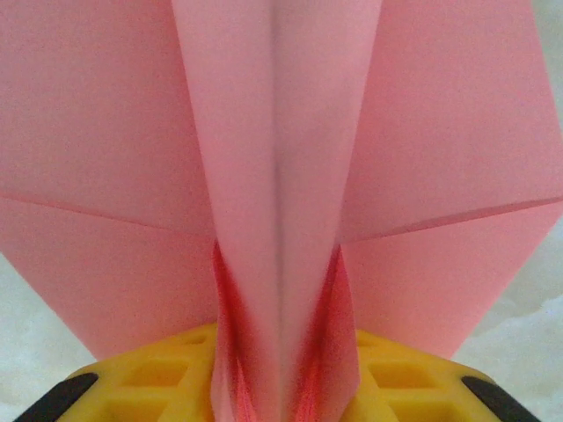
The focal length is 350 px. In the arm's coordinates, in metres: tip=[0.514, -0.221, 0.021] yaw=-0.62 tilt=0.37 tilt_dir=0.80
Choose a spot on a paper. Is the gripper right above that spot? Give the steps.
Paper: pixel (335, 123)
Going straight down, the gripper lands at: (278, 340)
Offset right in the picture: about 0.012 m
Offset up in the picture: about 0.055 m
Picture right, in the arm's axes = (cos(yaw), sin(yaw)) = (cos(-0.62), sin(-0.62)) = (0.814, -0.581)
Picture up, in the arm's axes = (-sin(yaw), cos(yaw)) = (0.581, 0.814)
Move = offset right * picture right + offset up * picture up = 0.012 * (0.814, -0.581) + 0.055 * (0.581, 0.814) = (0.042, 0.038) m
Target = tip + move = (0.514, -0.221) + (0.042, 0.038) = (0.556, -0.183) m
Length of the move = sqrt(0.042^2 + 0.038^2) = 0.057 m
Lined up (within 0.02 m)? 0.057 >= 0.02, so no
